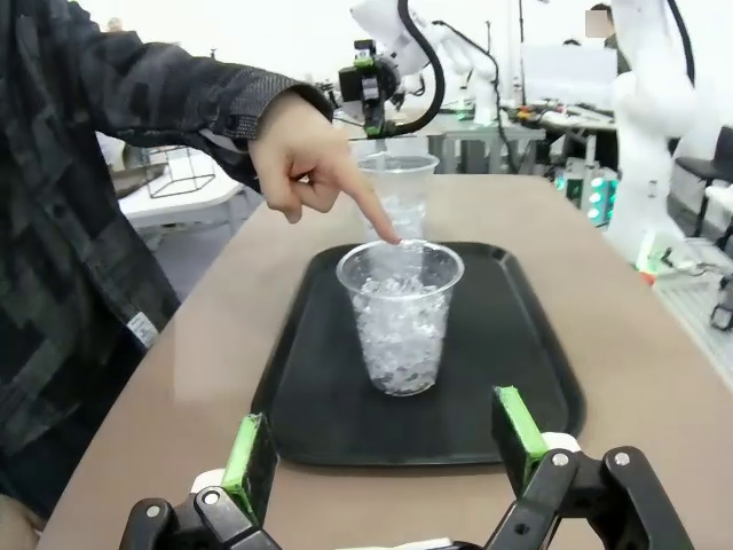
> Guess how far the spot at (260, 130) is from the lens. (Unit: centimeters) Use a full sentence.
The z-distance from the camera to the spot at (260, 130) is 31.0 centimeters.
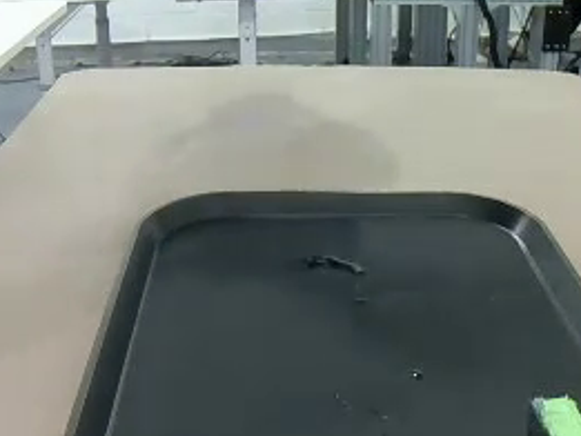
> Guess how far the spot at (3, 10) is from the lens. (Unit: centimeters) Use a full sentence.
The z-distance from the camera to the spot at (3, 10) is 123.5 centimeters.
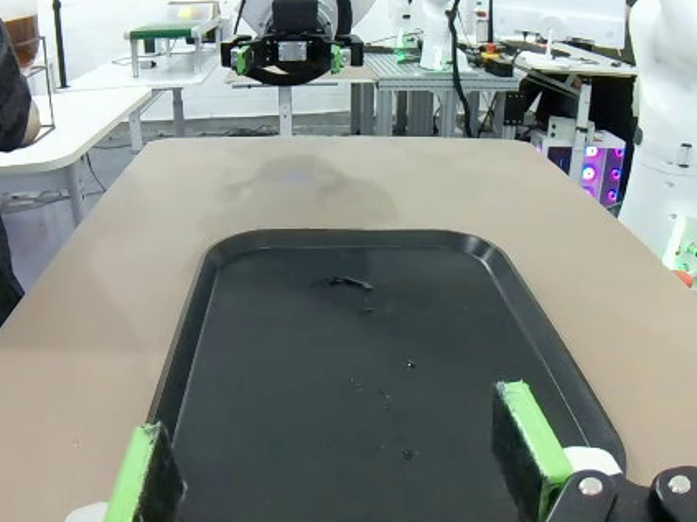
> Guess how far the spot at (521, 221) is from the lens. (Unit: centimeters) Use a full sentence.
The z-distance from the camera to the spot at (521, 221) is 62.0 centimeters.
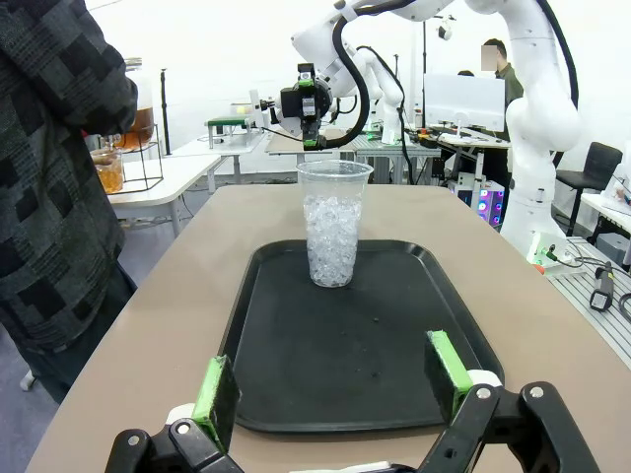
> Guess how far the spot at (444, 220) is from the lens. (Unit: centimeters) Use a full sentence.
The z-distance from the camera to the spot at (444, 220) is 67.0 centimeters.
